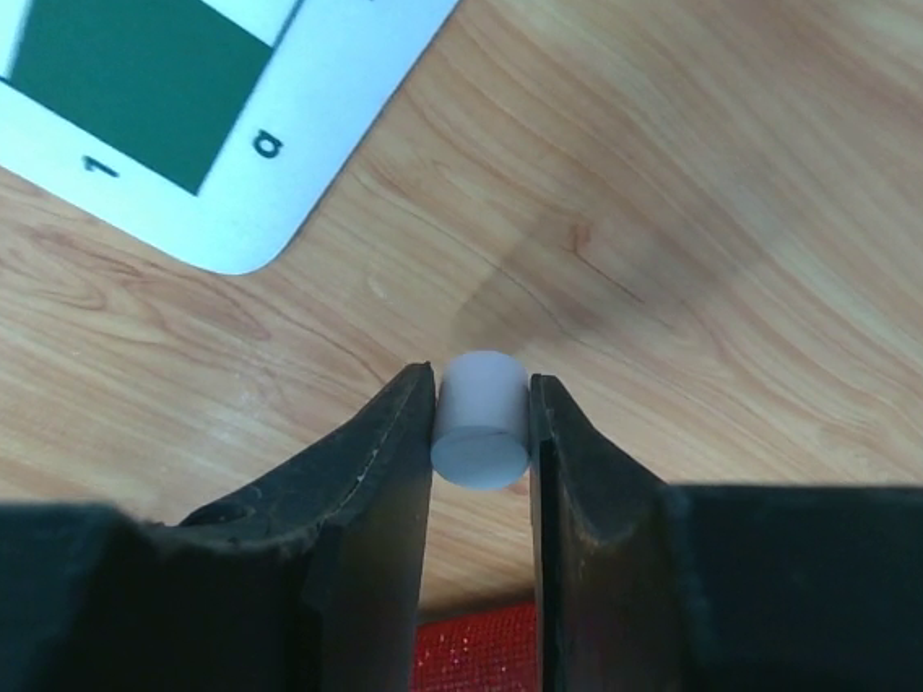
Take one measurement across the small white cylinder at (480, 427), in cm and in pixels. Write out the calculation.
True size: about 2.8 cm
Edge pixels: (480, 351), (480, 489)
Size in the image = 489 - 351 = 138 px
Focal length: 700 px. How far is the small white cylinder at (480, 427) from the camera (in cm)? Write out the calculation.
Depth = focal length * true size / size in the image = 700 * 2.8 / 138 = 14.2 cm
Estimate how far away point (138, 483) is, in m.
0.202
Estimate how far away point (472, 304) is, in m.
0.156
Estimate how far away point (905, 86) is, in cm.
12.2
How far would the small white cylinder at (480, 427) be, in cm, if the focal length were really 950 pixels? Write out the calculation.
Depth = focal length * true size / size in the image = 950 * 2.8 / 138 = 19.3 cm
